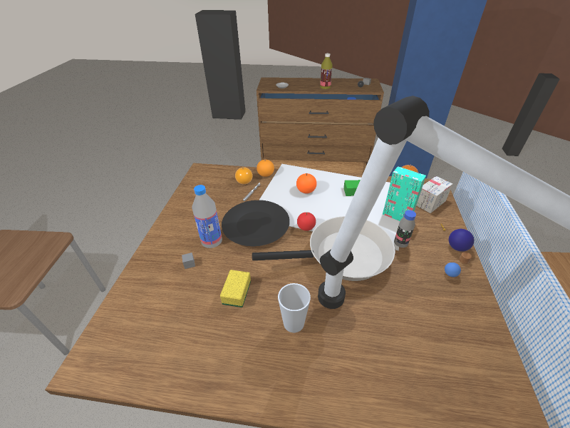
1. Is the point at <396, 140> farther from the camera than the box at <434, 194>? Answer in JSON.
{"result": false}
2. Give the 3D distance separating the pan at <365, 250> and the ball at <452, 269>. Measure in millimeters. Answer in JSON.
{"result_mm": 235}
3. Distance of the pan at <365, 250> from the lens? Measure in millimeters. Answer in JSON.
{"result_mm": 951}
